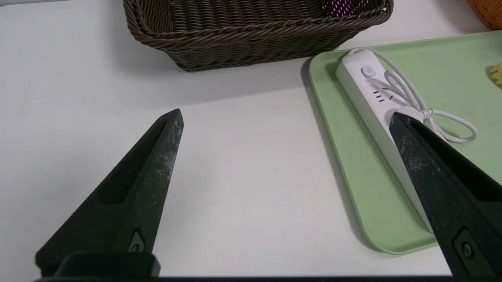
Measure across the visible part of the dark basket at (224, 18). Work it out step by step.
Real size ≈ 27.9 cm
Opposite edges: (127, 20), (386, 20)
Size in the image = 386 − 127 = 259 px
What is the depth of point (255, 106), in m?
0.362
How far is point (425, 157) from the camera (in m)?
0.094
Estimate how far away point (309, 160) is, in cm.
33.6
